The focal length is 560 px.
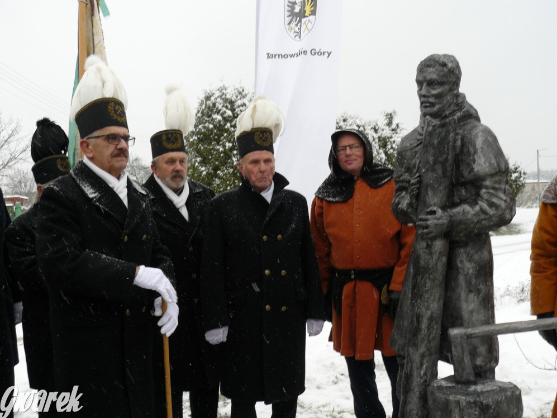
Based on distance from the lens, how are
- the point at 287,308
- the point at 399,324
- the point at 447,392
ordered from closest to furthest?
the point at 447,392, the point at 399,324, the point at 287,308

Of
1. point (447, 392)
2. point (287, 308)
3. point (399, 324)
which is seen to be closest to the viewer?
point (447, 392)

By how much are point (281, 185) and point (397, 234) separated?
86 centimetres

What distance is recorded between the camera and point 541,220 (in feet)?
10.3

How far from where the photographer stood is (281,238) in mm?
3474

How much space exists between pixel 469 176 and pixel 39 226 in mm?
1985

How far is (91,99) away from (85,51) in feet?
13.4

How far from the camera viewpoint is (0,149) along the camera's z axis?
30502 mm

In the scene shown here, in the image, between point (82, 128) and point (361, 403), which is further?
point (361, 403)

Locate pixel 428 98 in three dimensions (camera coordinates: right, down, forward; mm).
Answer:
(651, -480, 2441)

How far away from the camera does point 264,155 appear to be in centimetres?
356

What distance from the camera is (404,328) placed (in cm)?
256

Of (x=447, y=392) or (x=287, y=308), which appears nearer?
(x=447, y=392)

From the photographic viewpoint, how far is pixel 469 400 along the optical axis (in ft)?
6.71

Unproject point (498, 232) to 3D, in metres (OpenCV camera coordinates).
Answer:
(9.04, 0.98, 23.09)

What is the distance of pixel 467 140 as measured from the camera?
242cm

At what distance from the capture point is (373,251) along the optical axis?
3692 mm

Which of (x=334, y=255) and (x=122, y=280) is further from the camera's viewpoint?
(x=334, y=255)

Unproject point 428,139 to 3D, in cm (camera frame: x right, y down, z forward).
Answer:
(66, -30, 247)

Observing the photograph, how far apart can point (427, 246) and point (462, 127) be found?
54cm

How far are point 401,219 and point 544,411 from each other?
254 centimetres

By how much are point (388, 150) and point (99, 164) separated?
10966mm

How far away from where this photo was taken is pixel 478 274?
95.8 inches
